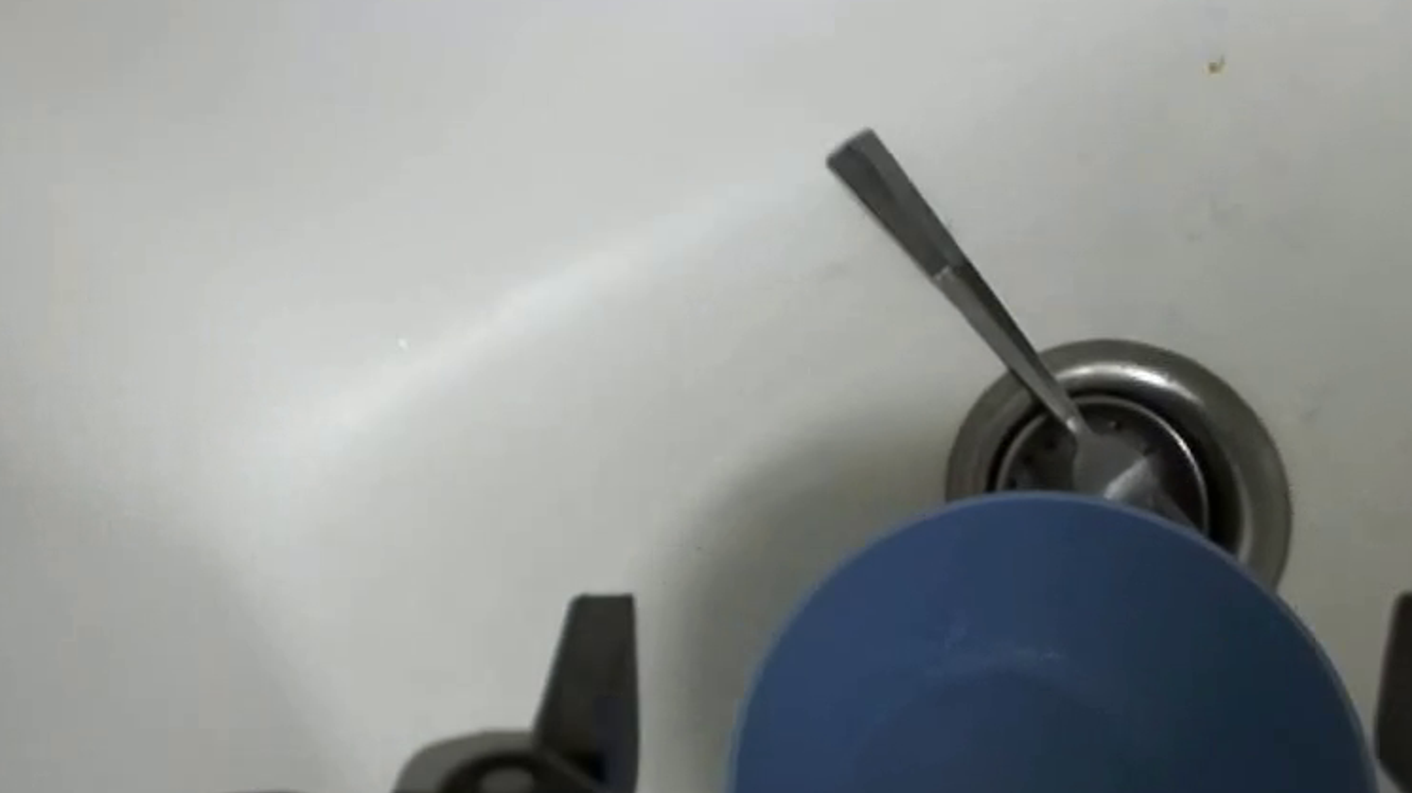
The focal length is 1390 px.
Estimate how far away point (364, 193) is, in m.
0.386
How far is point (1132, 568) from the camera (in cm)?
39.3
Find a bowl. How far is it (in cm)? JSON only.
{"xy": [1047, 718], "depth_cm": 42.8}
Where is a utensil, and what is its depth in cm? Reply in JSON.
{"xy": [941, 252], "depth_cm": 46.9}
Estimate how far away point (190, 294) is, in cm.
37.0
